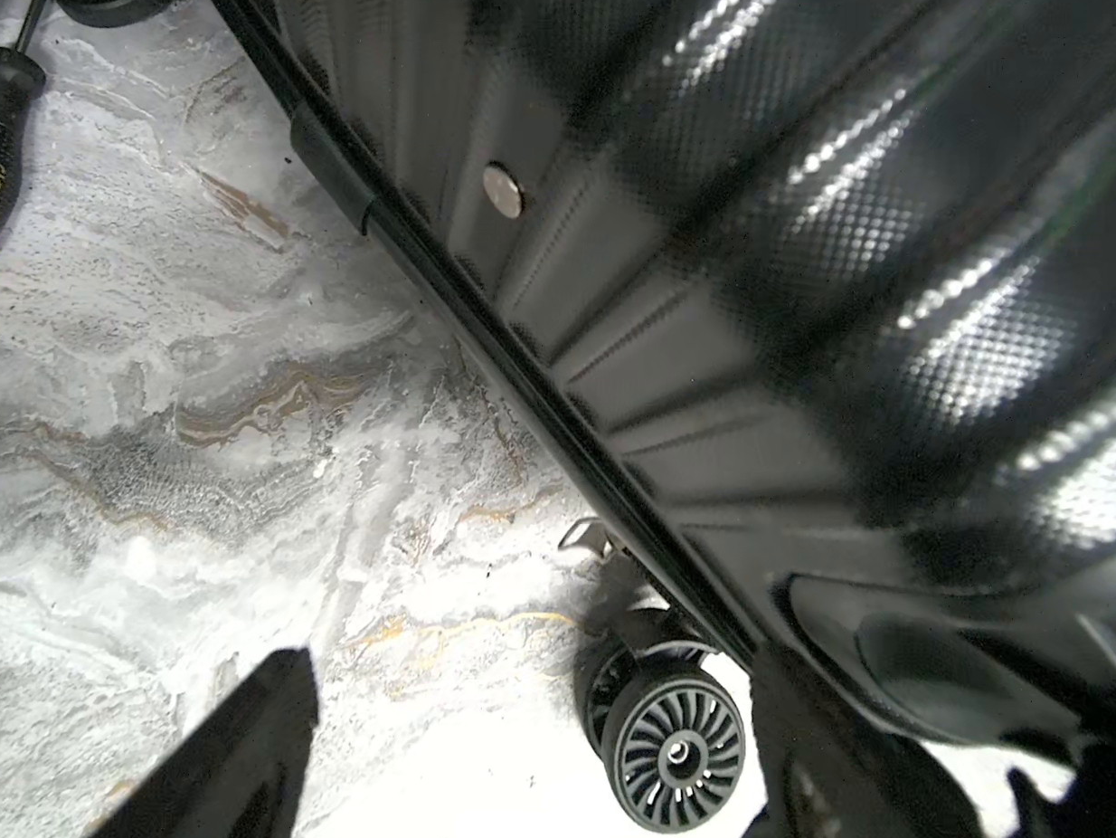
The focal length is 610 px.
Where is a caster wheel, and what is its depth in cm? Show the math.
Pixel: (675, 731)
Edge pixels: (613, 702), (731, 793)
Size in the image = sqrt((731 - 613)**2 + (793 - 702)**2) = 149 px
Physical size ~ 5.5 cm
Depth = focal length * physical size / size in the image = 610 * 5.5 / 149 = 22.5 cm
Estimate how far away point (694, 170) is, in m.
0.080
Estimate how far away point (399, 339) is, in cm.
26.8
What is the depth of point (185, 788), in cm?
6.5
